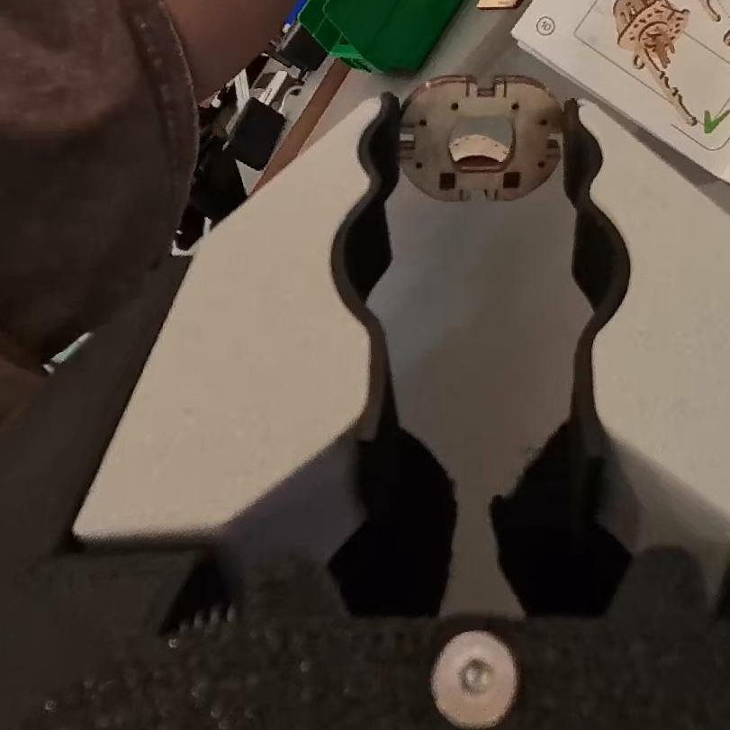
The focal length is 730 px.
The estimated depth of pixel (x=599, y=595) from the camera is 213 mm.
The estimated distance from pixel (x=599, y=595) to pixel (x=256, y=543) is 166 mm.
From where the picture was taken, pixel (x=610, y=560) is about 212 mm away.
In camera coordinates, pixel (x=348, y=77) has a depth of 913 mm.
